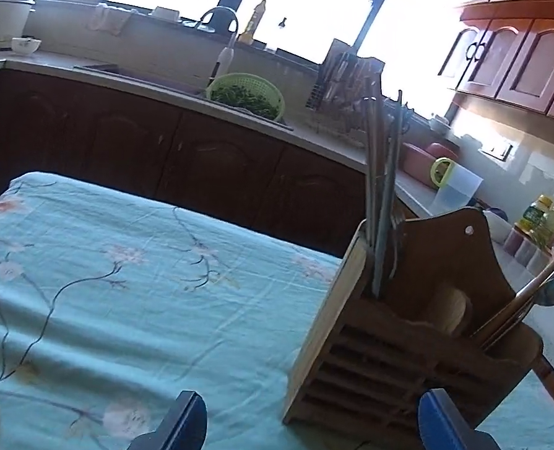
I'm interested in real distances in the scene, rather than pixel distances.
[INFO] distance between the point at x=500, y=286 and the point at x=395, y=408: 12.4 centimetres
[INFO] distance between the point at x=295, y=285 and the point at x=522, y=100: 136.7 centimetres
[INFO] distance between the point at x=354, y=420 and the point at x=526, y=67: 161.5 centimetres
